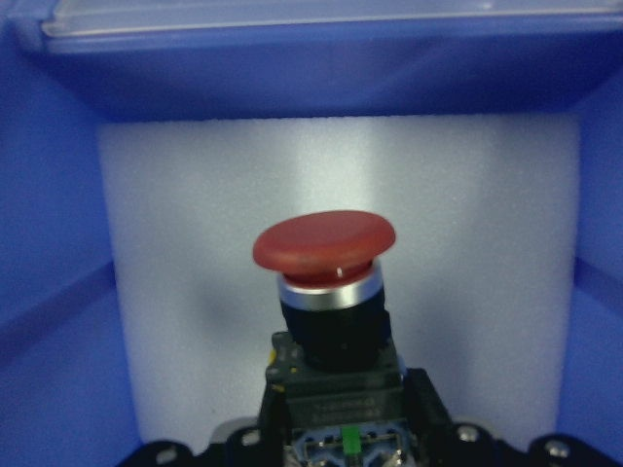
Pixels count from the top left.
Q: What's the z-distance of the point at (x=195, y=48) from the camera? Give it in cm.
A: 14.0
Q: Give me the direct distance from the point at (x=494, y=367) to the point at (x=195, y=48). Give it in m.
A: 0.178
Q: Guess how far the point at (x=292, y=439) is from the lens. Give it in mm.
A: 133
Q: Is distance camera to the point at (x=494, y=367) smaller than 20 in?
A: yes
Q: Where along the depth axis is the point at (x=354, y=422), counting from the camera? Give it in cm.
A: 13.1
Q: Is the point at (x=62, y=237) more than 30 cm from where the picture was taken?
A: no
